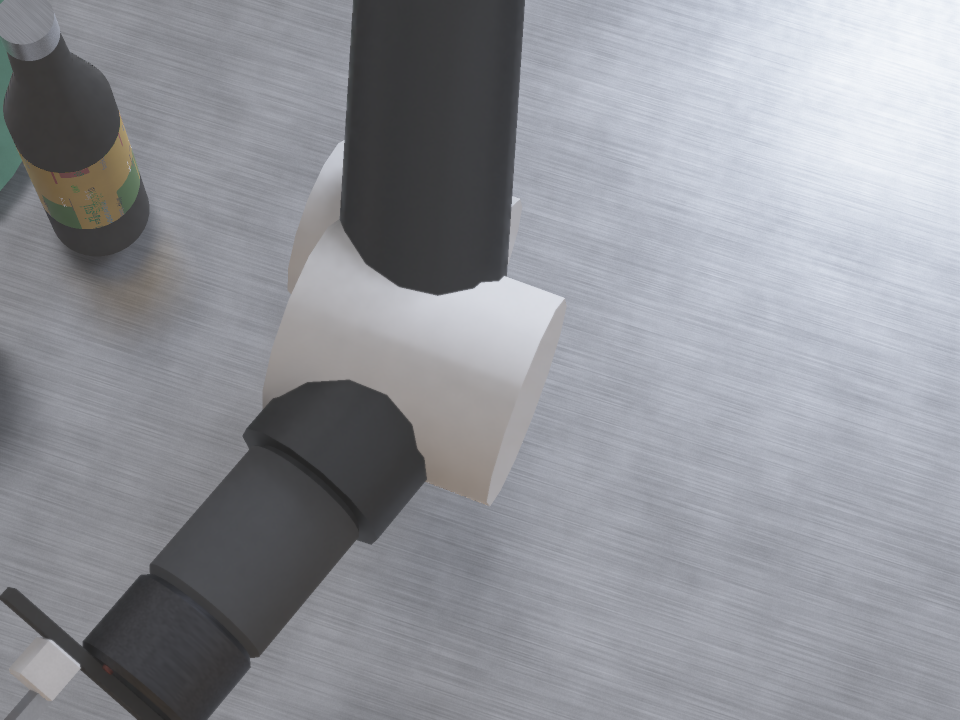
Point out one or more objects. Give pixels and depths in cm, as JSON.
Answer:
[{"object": "bottle", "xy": [70, 135], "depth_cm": 111.0}]

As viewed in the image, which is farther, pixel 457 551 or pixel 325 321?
pixel 457 551

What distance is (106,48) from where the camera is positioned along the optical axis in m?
1.297

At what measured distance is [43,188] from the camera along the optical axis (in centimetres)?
116.9

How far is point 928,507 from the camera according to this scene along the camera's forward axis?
1.195m

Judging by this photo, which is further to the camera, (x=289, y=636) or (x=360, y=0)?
(x=289, y=636)

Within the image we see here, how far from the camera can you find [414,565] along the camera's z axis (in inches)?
46.50

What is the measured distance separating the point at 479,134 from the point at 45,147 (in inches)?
14.51

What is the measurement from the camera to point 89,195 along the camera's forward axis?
3.840 ft

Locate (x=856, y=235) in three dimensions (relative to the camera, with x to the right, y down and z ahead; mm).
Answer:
(228, -75, 1255)

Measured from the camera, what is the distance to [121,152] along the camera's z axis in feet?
3.818

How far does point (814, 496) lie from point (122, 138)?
444 mm

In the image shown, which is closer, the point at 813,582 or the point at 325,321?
the point at 325,321

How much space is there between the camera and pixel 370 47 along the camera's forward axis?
83.4 cm

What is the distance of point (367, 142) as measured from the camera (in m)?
0.835

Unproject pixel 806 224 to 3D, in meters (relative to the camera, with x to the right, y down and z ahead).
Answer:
(0.198, -0.082, 1.258)

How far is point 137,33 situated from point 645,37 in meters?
0.319

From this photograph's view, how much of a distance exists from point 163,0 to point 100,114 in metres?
0.214
